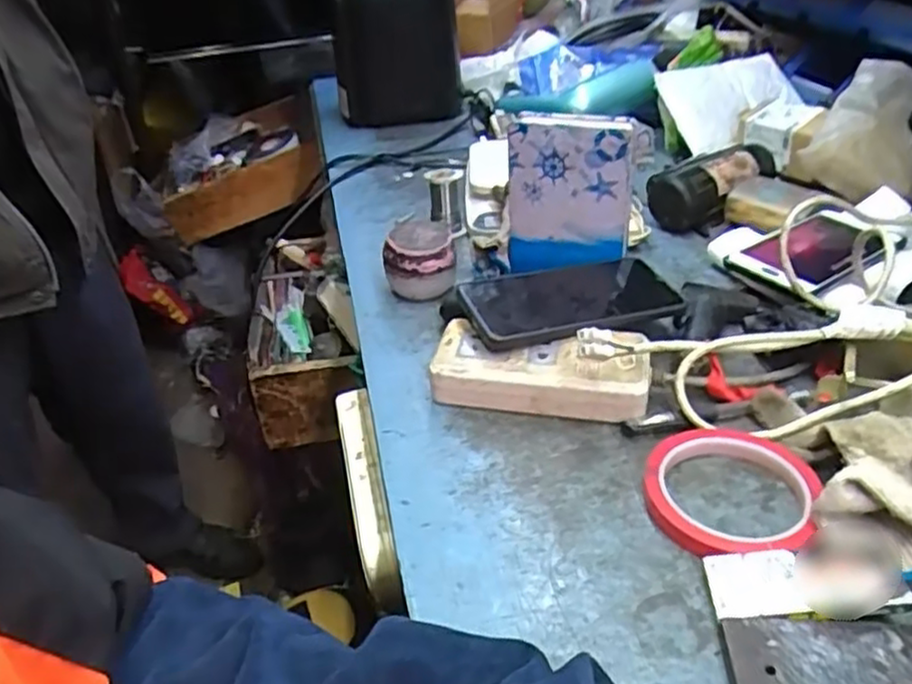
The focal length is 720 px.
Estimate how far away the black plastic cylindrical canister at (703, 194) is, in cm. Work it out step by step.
Opposite edges: (650, 211), (774, 160)
Actual span ≈ 13.6 cm
Span in the image = √((774 - 650)² + (211 - 160)²) = 134 px
Distance from the camera = focal length × actual span / span in the image = 720 × 13.6 / 134 = 73.1 cm
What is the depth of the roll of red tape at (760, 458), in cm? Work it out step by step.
Opposite edges: (642, 487), (823, 487)
Actual span ≈ 10.5 cm
Span in the image = 823 - 642 = 181 px
Distance from the camera = focal length × actual span / span in the image = 720 × 10.5 / 181 = 41.8 cm
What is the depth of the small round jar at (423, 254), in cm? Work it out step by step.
Opposite edges: (419, 218), (419, 301)
Actual span ≈ 7.4 cm
Span in the image = 301 - 218 = 83 px
Distance from the camera = focal length × actual span / span in the image = 720 × 7.4 / 83 = 64.2 cm
